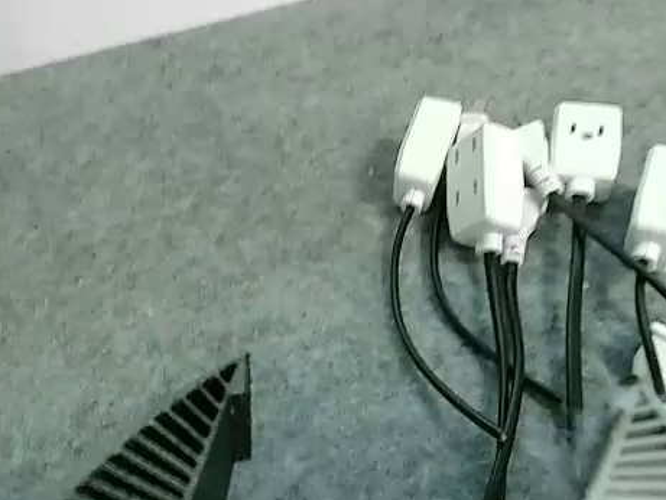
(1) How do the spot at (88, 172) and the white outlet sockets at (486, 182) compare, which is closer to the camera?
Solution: The white outlet sockets at (486, 182), I think.
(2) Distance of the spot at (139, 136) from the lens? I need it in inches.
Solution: Estimated at 14.7 inches.
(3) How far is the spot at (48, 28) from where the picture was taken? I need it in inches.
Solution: Roughly 17.1 inches.
